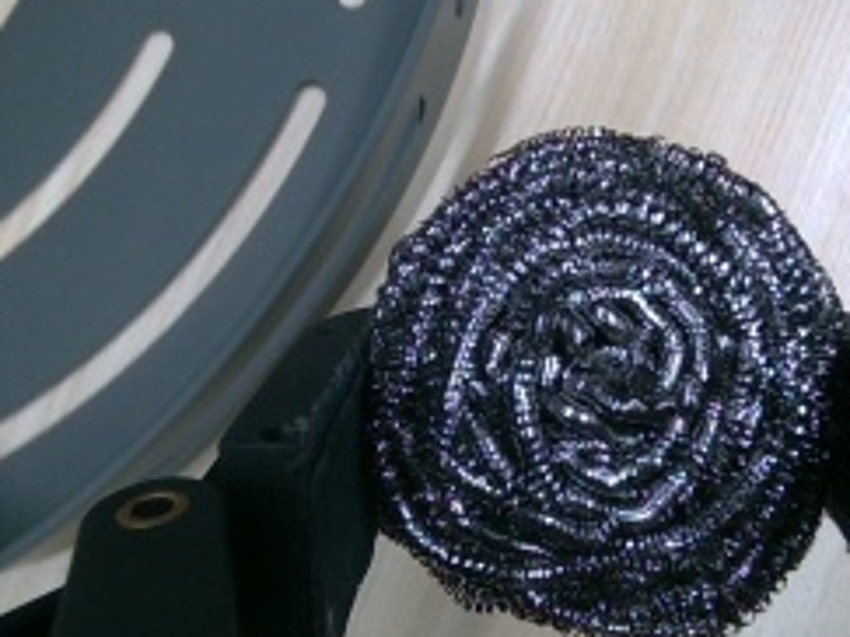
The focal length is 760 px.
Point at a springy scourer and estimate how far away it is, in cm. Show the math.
Pixel: (606, 330)
Endpoints: (577, 632), (625, 138)
Apparent size = √((625 − 577)² + (632 − 138)²) = 496 px
Physical size ≈ 5.6 cm
Depth = focal length × physical size / apparent size = 760 × 5.6 / 496 = 8.6 cm
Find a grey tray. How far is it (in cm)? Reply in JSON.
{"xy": [96, 190], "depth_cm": 18.4}
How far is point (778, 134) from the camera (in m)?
0.187
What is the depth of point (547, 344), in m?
0.085
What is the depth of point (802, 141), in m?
0.187
